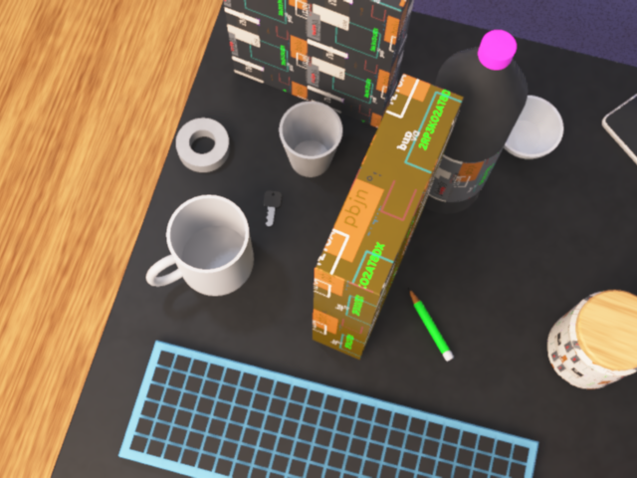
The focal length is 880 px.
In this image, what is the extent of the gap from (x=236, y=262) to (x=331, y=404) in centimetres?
18.8

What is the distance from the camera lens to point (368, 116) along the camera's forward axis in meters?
1.061

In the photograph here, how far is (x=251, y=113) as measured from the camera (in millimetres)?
1084

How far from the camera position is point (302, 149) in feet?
3.496

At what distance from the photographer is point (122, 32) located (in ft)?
6.742

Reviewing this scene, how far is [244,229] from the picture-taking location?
979mm

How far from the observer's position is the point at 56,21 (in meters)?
2.061

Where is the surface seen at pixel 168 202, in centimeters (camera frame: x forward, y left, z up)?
(104.6, 17.8, 4.3)

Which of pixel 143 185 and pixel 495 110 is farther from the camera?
pixel 143 185

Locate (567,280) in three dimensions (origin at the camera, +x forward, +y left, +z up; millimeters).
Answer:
(1023, -290, -48)

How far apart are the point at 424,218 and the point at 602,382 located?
0.893ft

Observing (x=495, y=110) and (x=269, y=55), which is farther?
(x=269, y=55)

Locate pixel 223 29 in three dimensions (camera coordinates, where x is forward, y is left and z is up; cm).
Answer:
(112.0, 12.1, 26.7)

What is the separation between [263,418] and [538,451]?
0.995ft

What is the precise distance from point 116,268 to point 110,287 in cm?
4.3

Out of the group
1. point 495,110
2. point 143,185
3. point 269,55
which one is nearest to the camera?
point 495,110

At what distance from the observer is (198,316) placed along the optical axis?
3.295ft

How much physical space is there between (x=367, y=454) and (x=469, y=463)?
0.109 m

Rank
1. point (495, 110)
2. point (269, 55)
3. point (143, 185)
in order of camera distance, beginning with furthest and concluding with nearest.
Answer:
point (143, 185), point (269, 55), point (495, 110)

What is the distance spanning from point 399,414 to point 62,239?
1.153 m

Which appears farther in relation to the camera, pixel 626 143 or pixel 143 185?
pixel 143 185

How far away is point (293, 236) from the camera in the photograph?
103.5cm

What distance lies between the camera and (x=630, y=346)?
88.3cm
